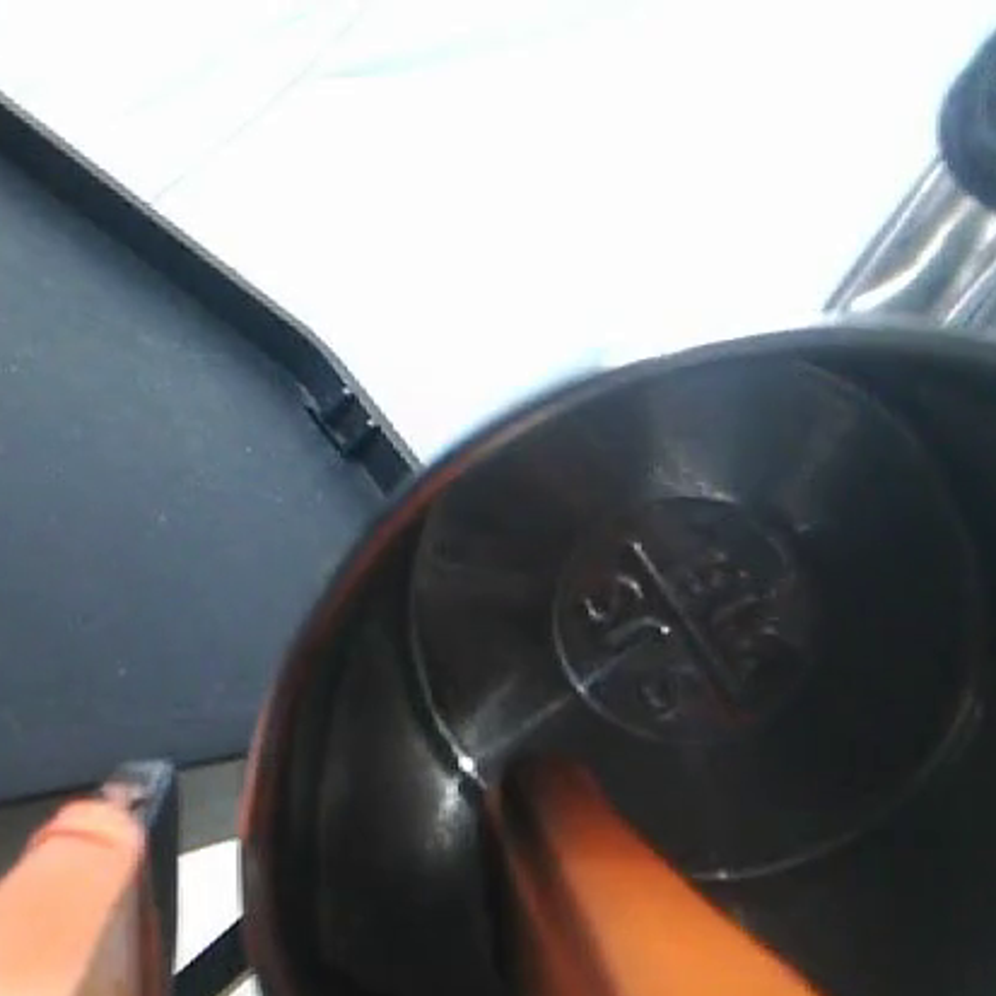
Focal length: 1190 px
**Question:** How far ahead of the fingertips is the mug seen at (693, 606), measured along the gripper's pointing direction?
**Answer:** 0.017 m.

**Question:** How far to the left or right of where the gripper is pointing is the mug seen at (693, 606)?
[A] right: 0.038 m
[B] left: 0.038 m
**Answer:** [A]

**Question:** Vertical offset of the mug seen at (693, 606) w.r.t. gripper axis, gripper frame.
**Answer:** Up: 0.019 m.

